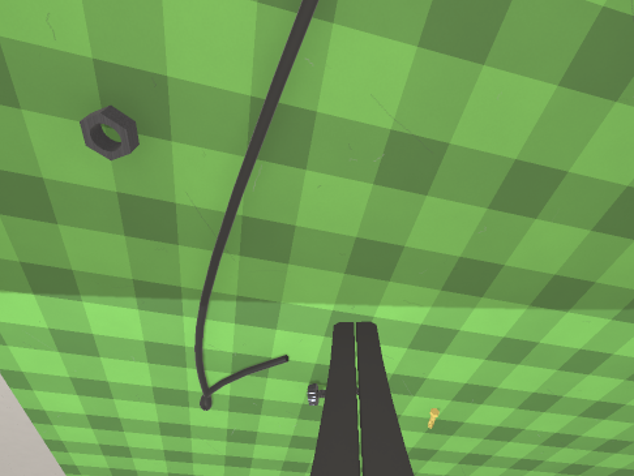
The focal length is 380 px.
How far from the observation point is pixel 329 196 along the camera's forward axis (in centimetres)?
16.9

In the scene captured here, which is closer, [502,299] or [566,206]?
[566,206]

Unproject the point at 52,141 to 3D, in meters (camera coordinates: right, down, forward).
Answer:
(-0.103, -0.037, 0.162)

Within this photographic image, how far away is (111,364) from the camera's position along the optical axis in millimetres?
256

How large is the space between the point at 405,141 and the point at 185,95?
8.4 centimetres

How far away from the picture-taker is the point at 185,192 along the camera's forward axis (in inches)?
6.78

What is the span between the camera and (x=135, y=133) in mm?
155

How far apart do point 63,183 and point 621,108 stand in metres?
0.226

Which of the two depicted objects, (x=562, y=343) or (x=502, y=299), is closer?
(x=502, y=299)

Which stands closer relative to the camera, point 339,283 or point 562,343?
point 339,283

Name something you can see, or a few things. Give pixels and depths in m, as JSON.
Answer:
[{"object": "bolt", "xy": [316, 394], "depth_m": 0.254}, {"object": "nut", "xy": [102, 140], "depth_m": 0.156}]

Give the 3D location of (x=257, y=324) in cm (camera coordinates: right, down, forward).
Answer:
(-3.5, 5.1, 22.4)

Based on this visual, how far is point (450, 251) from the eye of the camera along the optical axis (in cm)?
18.4

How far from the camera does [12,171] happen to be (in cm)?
17.1

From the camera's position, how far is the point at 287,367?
0.250 metres

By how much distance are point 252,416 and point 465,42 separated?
28.2 centimetres

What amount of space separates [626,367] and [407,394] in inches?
5.82

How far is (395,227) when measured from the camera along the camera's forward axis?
0.581 feet
